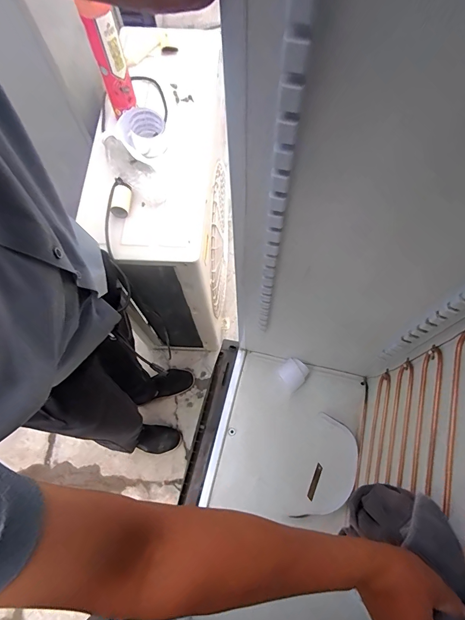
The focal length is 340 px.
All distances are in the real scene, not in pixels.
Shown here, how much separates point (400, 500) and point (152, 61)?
129.0 cm

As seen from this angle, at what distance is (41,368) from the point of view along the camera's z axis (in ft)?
1.029

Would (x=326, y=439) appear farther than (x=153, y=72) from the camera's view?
No

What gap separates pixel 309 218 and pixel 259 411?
0.607 m

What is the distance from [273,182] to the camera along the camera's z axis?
0.400 meters

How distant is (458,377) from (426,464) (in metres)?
0.164

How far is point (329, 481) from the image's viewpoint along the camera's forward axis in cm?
91.4

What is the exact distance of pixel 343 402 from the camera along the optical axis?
0.989 metres

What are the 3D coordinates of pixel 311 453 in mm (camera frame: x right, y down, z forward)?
(234, 423, 953)

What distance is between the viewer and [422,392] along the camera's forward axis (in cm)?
63.7

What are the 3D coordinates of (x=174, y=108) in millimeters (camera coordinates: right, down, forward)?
(-155, -548, 1036)

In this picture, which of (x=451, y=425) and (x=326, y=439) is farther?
(x=326, y=439)

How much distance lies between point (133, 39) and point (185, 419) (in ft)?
4.089

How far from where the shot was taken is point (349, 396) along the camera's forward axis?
1007mm

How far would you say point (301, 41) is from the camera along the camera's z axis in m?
0.271

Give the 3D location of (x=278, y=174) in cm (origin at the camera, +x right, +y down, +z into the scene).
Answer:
(5.2, -14.3, 38.7)

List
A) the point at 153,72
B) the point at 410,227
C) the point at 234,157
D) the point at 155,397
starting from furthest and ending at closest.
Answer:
the point at 155,397 → the point at 153,72 → the point at 410,227 → the point at 234,157

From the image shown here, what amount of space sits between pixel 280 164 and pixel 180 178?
0.630m

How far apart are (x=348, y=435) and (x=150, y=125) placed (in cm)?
97.9

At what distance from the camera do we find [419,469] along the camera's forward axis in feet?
1.862

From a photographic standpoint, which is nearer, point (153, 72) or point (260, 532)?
point (260, 532)

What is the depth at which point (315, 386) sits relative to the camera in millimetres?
1002

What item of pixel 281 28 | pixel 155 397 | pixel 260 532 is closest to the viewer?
pixel 281 28
